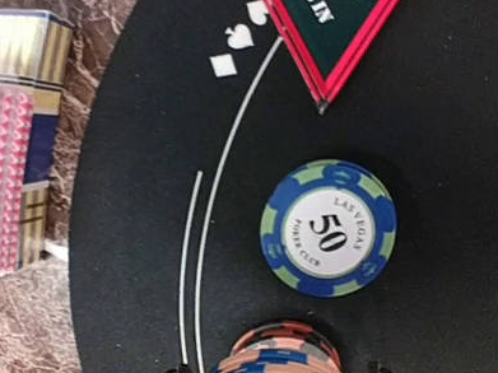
What gripper opening do I need for the blue disc near (329,218)? Use cm.
About 3.9 centimetres, judging by the image.

distance from camera to the blue disc near (329,218)? Use cm.
Looks like 12.6 centimetres.

